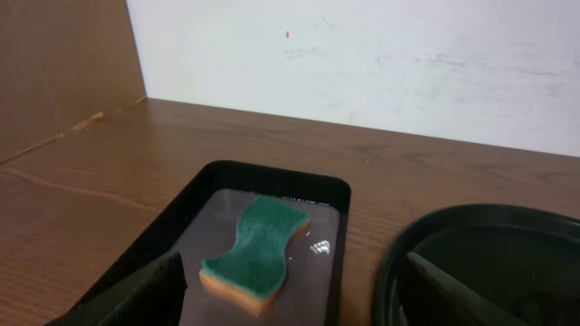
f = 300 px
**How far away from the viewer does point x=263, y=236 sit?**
0.295 m.

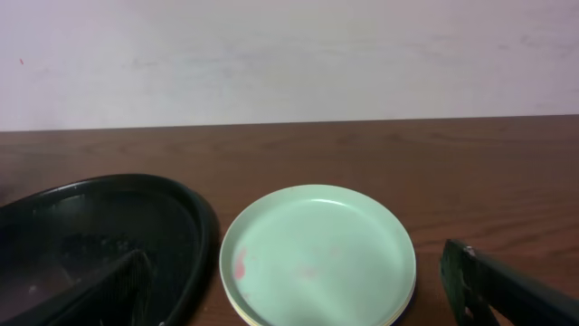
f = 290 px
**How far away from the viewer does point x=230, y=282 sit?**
0.273 m.

